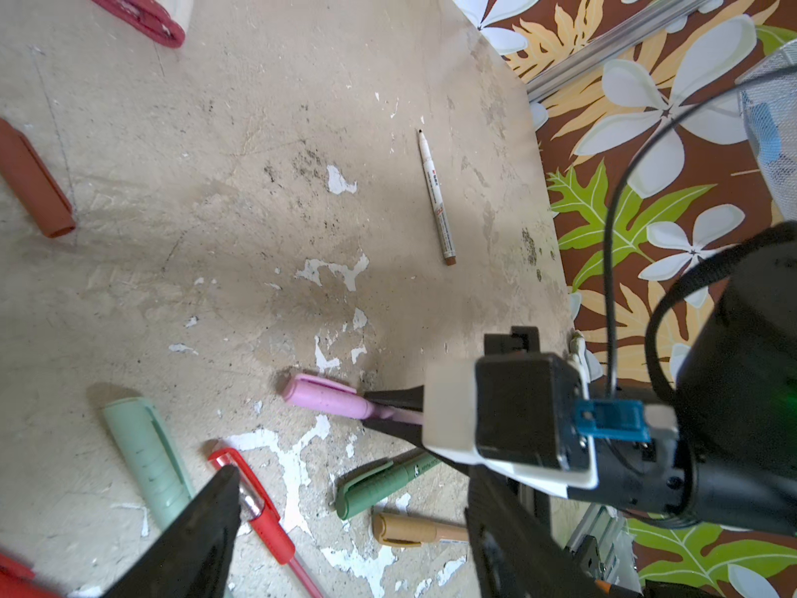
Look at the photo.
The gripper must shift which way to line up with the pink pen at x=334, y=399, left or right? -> Left.
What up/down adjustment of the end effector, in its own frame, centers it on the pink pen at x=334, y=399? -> Down 2.1 in.
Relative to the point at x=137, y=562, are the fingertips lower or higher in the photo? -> Higher.
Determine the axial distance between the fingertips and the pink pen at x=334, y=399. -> Around 3.5 in.
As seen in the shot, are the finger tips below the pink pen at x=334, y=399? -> Yes.
